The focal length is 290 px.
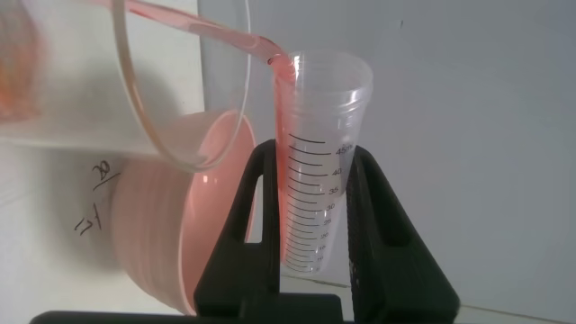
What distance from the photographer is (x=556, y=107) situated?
0.874 ft

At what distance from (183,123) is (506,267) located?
391 millimetres

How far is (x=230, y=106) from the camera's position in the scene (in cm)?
31.9

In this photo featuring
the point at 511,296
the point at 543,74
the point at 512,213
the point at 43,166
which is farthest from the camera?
the point at 511,296

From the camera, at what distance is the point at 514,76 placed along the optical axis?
26.2 centimetres

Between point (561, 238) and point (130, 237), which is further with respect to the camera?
point (561, 238)

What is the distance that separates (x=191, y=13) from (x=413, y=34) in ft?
0.669

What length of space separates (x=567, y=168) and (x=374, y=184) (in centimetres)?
31.0

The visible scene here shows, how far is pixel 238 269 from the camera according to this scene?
0.243ft

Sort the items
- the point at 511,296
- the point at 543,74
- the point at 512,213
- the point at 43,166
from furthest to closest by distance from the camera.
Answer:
the point at 511,296
the point at 512,213
the point at 543,74
the point at 43,166

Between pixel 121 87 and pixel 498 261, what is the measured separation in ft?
1.388

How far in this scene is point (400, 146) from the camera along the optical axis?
0.305m

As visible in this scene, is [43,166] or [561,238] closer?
[43,166]

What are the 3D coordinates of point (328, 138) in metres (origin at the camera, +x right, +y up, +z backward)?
(0.015, 0.010, -0.105)

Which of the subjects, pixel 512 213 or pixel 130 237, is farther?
pixel 512 213

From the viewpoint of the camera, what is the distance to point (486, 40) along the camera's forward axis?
10.01 inches

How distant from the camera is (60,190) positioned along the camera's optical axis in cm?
15.8

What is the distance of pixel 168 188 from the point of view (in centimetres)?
15.3

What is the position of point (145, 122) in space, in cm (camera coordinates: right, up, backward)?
(-10.4, 3.1, -21.5)

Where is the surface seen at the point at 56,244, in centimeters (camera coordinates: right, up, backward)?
(-12.6, -4.3, -15.8)

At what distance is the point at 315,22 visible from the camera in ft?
0.890

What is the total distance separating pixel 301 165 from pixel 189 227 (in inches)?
7.29

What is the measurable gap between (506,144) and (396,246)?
0.282 m
